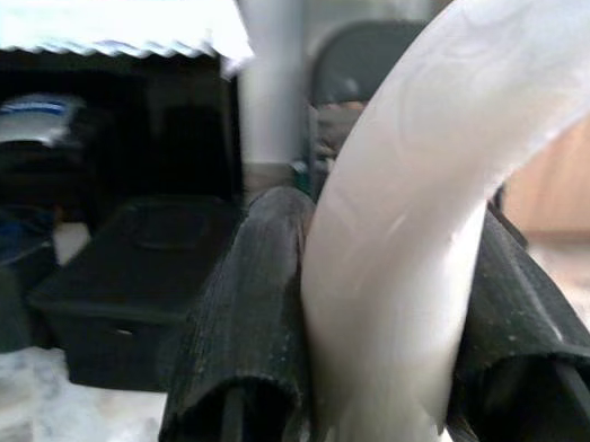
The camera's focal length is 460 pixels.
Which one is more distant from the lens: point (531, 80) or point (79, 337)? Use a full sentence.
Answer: Ranking point (531, 80) and point (79, 337) by depth, the farther comes out as point (79, 337).
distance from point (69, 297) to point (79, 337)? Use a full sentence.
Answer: As the crow flies, point (69, 297) to point (79, 337) is 8.4 centimetres.
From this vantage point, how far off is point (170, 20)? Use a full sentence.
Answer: The camera is separated from point (170, 20) by 94.1 centimetres.
